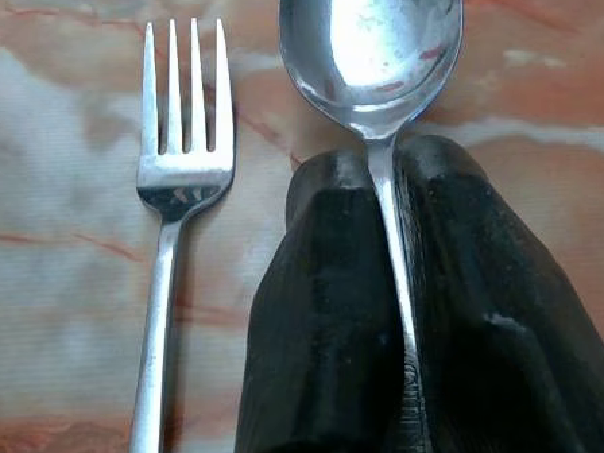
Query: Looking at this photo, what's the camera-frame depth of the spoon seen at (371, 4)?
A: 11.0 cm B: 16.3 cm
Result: A
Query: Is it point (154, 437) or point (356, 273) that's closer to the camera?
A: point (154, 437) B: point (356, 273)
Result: B
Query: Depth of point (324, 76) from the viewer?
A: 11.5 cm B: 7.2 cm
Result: A
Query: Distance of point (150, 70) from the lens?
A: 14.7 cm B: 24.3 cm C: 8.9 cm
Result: A
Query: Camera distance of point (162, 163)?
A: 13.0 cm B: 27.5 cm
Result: A
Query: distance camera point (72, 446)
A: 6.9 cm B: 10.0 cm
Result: B
